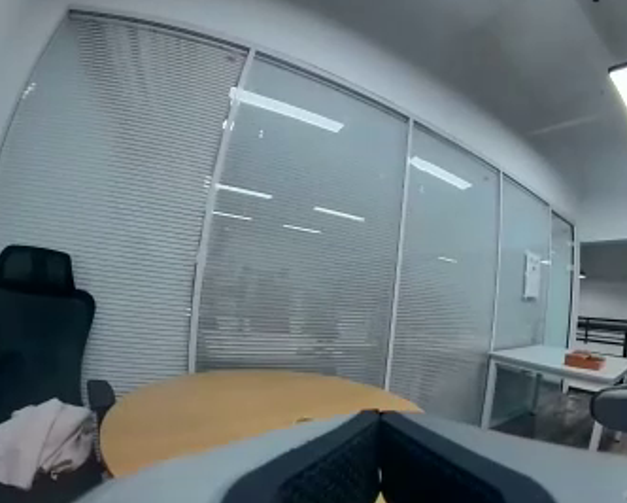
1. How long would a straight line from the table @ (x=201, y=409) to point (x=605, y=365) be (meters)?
2.603
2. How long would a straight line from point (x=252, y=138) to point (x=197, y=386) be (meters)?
1.169
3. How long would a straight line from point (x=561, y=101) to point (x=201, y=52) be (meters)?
3.597
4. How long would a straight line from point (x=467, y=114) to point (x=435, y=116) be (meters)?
0.455
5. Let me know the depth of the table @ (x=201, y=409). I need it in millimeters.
792
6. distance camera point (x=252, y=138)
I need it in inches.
57.5
